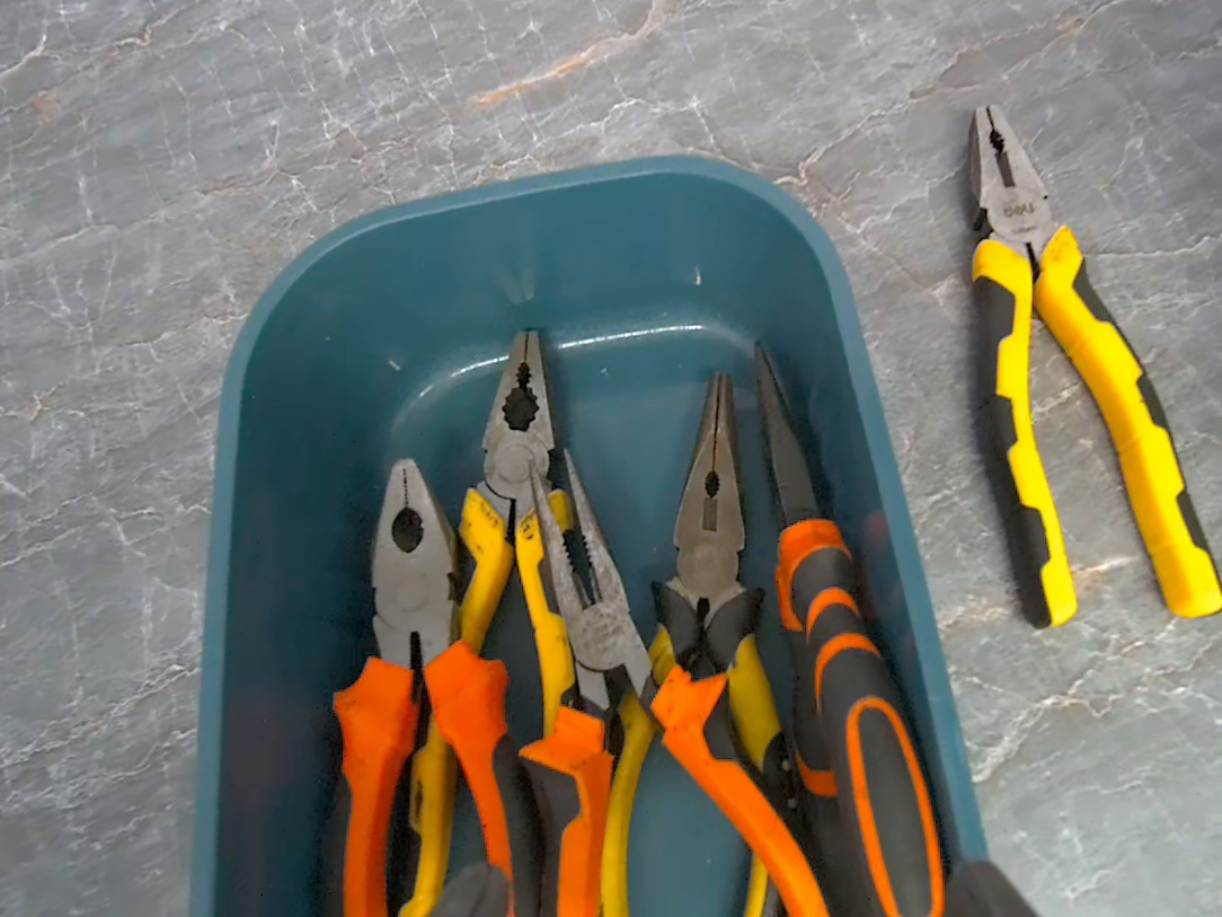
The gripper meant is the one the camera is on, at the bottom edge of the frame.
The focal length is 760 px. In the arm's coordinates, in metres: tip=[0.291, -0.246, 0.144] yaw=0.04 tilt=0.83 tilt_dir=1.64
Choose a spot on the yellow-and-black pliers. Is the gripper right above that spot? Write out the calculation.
Yellow-and-black pliers: pixel (1028, 264)
Where the gripper would land: (726, 837)
Gap right in the picture ≈ 0.103 m
Gap up in the picture ≈ 0.163 m
Picture right, in the arm's axes = (cos(yaw), sin(yaw)) = (cos(0.04), sin(0.04)) = (0.999, 0.040)
Picture up, in the arm's axes = (-sin(yaw), cos(yaw)) = (-0.040, 0.999)
Move = gap right · picture right + gap up · picture up = 0.103 · (0.999, 0.040) + 0.163 · (-0.040, 0.999) = (0.096, 0.167) m
Target = tip + move = (0.291, -0.246) + (0.096, 0.167) = (0.387, -0.079) m
Length of the move = √(0.096² + 0.167²) = 0.193 m
Lined up (within 0.02 m)? 0.193 ≥ 0.02, so no
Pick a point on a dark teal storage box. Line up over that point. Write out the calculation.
Dark teal storage box: pixel (667, 264)
Where the gripper would land: (726, 837)
Gap right in the picture ≈ -0.016 m
Gap up in the picture ≈ 0.157 m
Picture right, in the arm's axes = (cos(yaw), sin(yaw)) = (cos(0.04), sin(0.04)) = (0.999, 0.040)
Picture up, in the arm's axes = (-sin(yaw), cos(yaw)) = (-0.040, 0.999)
Move = gap right · picture right + gap up · picture up = -0.016 · (0.999, 0.040) + 0.157 · (-0.040, 0.999) = (-0.022, 0.156) m
Target = tip + move = (0.291, -0.246) + (-0.022, 0.156) = (0.269, -0.090) m
Length of the move = √((-0.022)² + 0.156²) = 0.158 m
Already lined up (within 0.02 m)? 0.158 ≥ 0.02, so no
